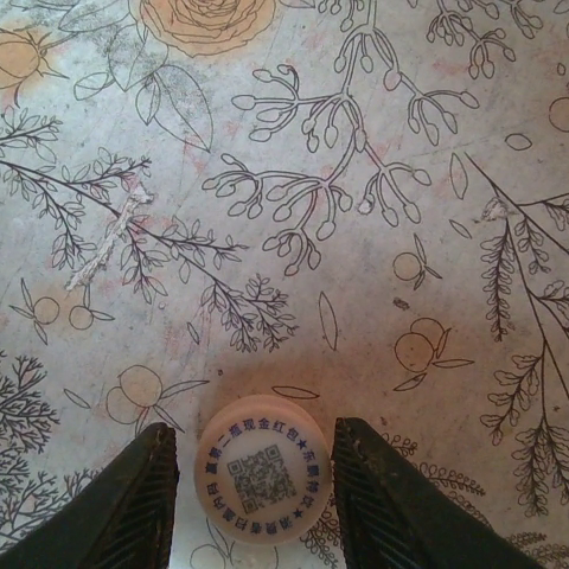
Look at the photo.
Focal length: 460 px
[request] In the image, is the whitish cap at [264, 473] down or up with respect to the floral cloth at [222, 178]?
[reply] down
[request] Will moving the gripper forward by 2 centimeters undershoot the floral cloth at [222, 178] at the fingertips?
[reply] yes
